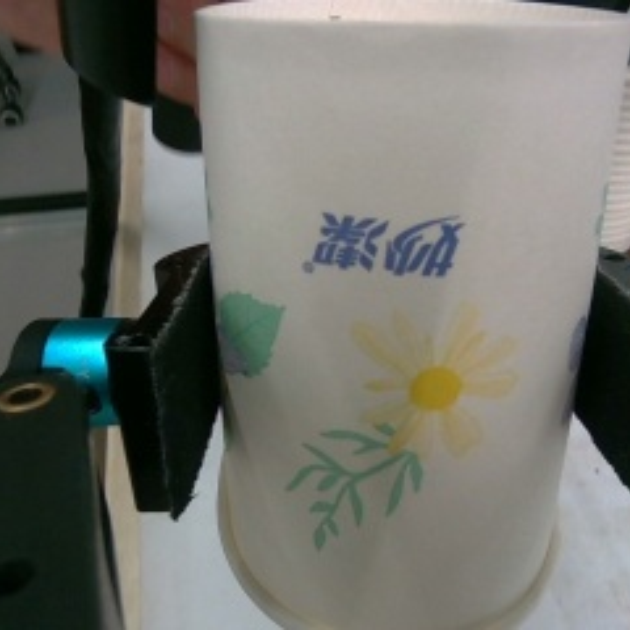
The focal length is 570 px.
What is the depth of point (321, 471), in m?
0.09
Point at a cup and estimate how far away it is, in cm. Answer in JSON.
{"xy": [410, 119], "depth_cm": 6.4}
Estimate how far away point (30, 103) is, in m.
1.81
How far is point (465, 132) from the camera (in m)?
0.06
